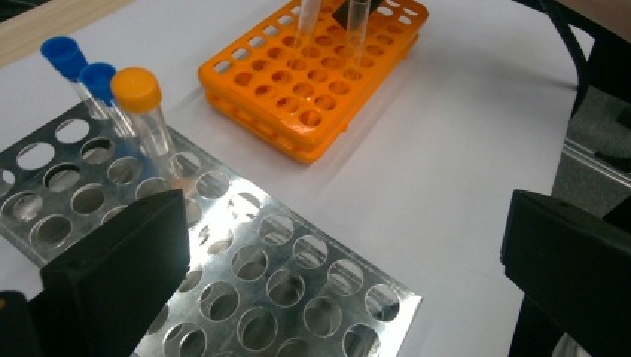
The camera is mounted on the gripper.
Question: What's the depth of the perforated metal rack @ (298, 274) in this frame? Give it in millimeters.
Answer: Approximately 171mm.

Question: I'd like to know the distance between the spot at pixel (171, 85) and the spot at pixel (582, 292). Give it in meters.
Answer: Approximately 0.34m.

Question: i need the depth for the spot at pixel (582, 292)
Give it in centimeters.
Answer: Approximately 7cm.

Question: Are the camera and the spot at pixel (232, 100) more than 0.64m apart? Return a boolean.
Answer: False

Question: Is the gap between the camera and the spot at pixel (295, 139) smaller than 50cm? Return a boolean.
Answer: True

